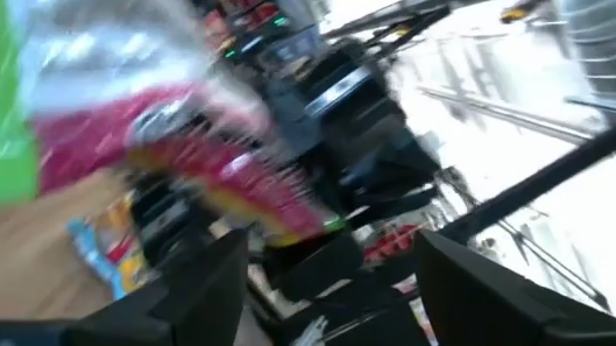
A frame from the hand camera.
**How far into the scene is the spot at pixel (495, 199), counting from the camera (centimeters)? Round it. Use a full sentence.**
The camera is separated from the spot at pixel (495, 199) by 67 centimeters.

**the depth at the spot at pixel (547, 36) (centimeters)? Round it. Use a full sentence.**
The spot at pixel (547, 36) appears at a camera distance of 295 centimeters.

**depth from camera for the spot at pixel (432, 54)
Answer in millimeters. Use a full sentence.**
From the viewpoint of this photo, the spot at pixel (432, 54) is 4560 millimeters away.

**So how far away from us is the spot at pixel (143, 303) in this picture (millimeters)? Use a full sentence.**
The distance between the lens and the spot at pixel (143, 303) is 61 millimeters.

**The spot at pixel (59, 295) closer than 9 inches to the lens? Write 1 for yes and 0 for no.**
0

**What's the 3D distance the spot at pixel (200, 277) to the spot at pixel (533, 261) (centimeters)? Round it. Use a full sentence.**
The Euclidean distance from the spot at pixel (200, 277) to the spot at pixel (533, 261) measures 480 centimeters.

